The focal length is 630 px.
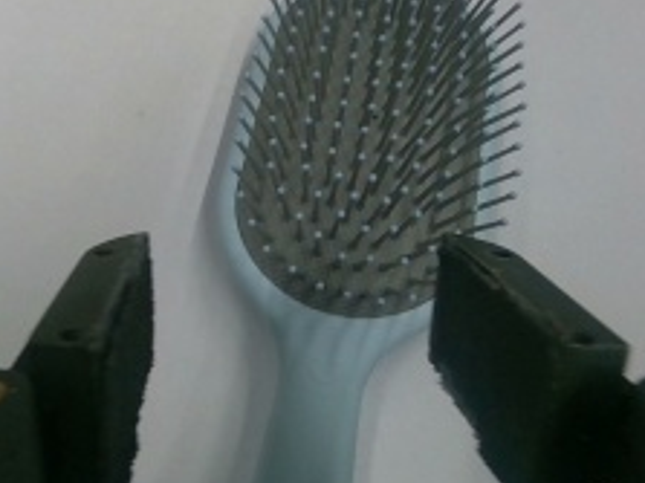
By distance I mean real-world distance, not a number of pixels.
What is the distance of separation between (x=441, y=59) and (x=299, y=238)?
0.221ft

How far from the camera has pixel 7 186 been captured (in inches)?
6.99

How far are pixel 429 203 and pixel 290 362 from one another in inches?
2.16

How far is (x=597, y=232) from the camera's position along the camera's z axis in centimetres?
19.4

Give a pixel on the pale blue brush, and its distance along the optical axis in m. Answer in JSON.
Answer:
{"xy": [365, 172], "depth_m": 0.168}

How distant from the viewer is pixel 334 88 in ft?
0.58

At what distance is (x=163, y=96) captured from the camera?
194mm

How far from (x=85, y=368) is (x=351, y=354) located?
0.345 ft

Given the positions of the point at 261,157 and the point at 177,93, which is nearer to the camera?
the point at 261,157

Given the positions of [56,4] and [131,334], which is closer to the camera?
[131,334]

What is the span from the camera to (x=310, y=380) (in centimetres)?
16.4

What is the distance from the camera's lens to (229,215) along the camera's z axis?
181mm

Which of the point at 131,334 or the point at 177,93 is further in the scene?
the point at 177,93

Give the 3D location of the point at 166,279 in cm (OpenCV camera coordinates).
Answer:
(-4.4, 1.1, 17.3)

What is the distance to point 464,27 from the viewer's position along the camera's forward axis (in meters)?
0.19

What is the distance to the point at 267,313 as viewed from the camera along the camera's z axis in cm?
16.8

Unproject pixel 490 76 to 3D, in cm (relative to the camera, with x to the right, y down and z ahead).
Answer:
(4.7, -4.7, 18.8)

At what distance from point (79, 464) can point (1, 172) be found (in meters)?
0.14
